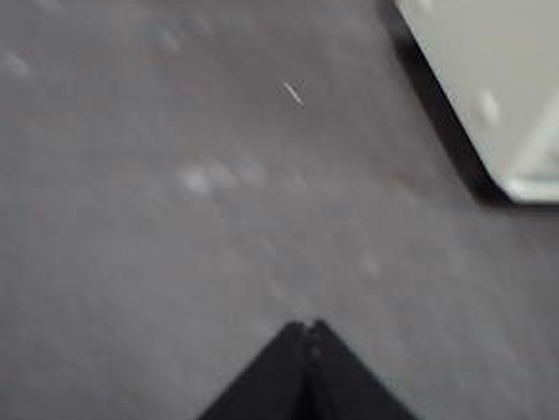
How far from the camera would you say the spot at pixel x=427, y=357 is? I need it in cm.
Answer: 42.3 centimeters
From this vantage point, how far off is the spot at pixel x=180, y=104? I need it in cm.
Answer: 51.6 centimeters
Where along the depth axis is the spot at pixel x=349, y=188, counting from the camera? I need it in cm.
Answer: 49.8 centimeters
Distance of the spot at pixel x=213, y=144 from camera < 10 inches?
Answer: No
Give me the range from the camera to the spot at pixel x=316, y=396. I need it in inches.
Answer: 4.2 inches
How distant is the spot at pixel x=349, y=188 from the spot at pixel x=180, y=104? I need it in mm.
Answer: 112 millimeters
